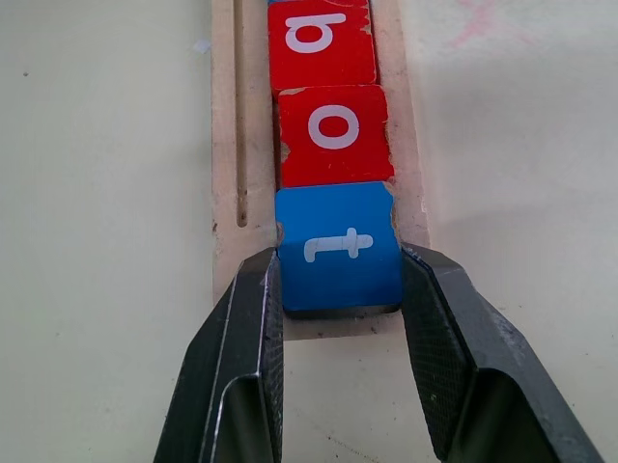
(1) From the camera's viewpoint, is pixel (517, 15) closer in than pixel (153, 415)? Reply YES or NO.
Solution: NO
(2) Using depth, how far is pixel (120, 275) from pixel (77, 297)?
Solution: 0.014 m
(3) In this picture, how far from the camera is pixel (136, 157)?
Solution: 0.116 m
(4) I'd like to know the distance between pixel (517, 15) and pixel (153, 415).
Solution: 0.162 m
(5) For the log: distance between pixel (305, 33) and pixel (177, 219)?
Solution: 0.067 m
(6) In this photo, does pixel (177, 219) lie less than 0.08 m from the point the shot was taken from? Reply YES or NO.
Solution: NO
